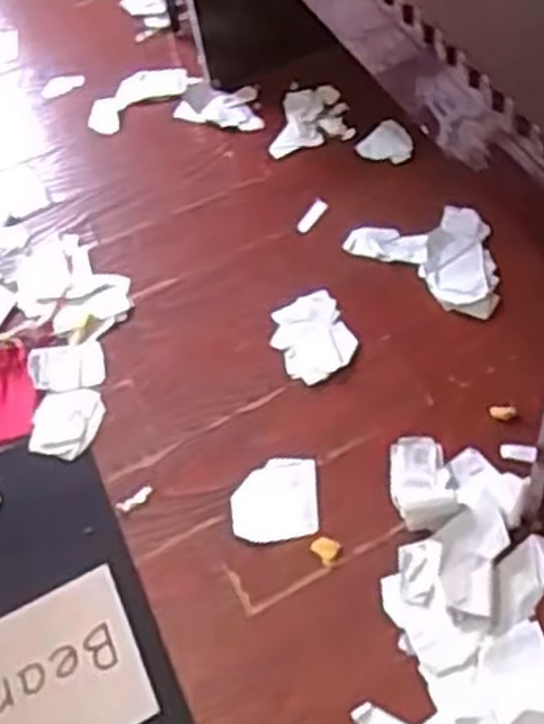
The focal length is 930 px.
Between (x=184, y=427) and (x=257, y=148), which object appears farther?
(x=257, y=148)

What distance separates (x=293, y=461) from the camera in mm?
1420

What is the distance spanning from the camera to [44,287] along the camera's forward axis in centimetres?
163.0

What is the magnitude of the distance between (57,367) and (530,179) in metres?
0.846

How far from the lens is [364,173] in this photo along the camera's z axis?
172.6 cm

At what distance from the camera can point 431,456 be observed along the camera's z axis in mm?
1389

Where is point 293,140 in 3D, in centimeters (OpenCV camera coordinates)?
(4.2, -43.5, 177.8)

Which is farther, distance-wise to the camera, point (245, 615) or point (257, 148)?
point (257, 148)

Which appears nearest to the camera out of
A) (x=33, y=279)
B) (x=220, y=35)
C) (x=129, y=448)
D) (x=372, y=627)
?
(x=372, y=627)

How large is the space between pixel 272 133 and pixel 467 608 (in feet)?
3.144

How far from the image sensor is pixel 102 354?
1566 millimetres

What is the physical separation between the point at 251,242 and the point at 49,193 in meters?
0.405

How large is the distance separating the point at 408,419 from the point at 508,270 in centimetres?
33.3

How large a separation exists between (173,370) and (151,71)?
27.84 inches

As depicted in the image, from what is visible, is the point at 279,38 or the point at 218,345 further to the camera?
the point at 279,38

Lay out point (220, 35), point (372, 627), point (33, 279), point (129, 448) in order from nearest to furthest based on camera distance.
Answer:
point (372, 627) < point (129, 448) < point (33, 279) < point (220, 35)

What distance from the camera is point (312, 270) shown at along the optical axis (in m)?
1.608

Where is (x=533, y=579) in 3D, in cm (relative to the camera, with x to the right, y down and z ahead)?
(35.4, 28.7, 127.8)

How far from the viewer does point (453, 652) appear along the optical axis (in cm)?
125.4

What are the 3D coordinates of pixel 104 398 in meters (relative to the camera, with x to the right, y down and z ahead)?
(-0.258, 0.049, 1.523)

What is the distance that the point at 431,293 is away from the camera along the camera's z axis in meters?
1.535

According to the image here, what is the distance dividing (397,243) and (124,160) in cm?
56.3

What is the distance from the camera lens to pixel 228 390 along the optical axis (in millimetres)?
1503
